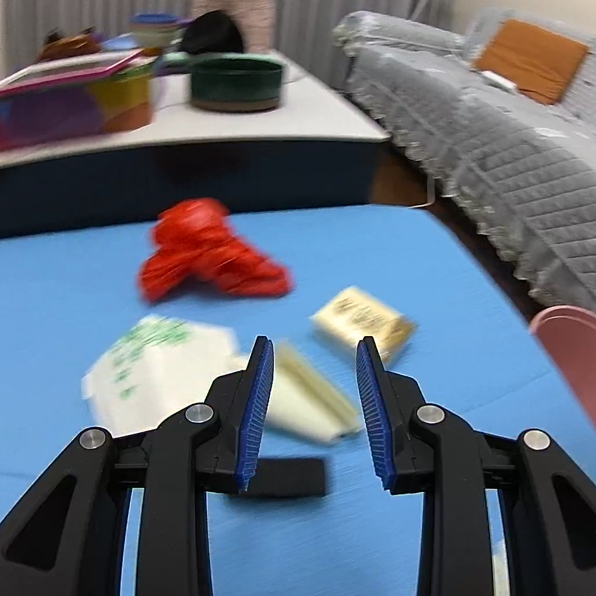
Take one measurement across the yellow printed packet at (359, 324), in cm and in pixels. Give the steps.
Actual size ≈ 7.5 cm
Edges: (325, 304), (401, 350)
Apparent size = √((401 − 325)² + (350 − 304)²) = 89 px
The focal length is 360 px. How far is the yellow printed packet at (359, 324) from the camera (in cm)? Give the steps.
Distance from the camera = focal length × actual size ÷ apparent size = 360 × 7.5 ÷ 89 = 30.3 cm
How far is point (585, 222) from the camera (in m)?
0.622
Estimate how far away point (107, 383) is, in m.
0.211
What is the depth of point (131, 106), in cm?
35.1
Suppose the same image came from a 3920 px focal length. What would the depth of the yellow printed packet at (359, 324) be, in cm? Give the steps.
Distance from the camera = focal length × actual size ÷ apparent size = 3920 × 7.5 ÷ 89 = 330.3 cm
